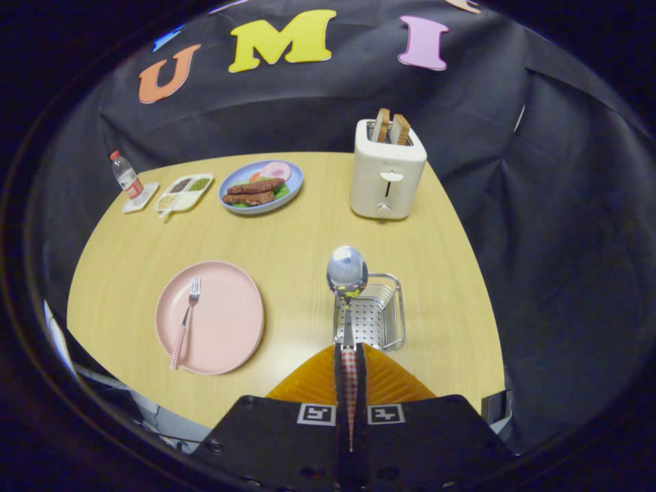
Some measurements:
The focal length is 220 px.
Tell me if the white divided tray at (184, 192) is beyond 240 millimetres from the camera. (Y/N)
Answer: Y
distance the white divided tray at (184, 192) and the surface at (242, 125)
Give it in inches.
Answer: 13.8
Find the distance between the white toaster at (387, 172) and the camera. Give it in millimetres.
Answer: 341
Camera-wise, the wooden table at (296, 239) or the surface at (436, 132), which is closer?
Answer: wooden table at (296, 239)
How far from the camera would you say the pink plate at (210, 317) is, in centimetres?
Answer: 30.0
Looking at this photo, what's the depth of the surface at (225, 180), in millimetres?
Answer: 497
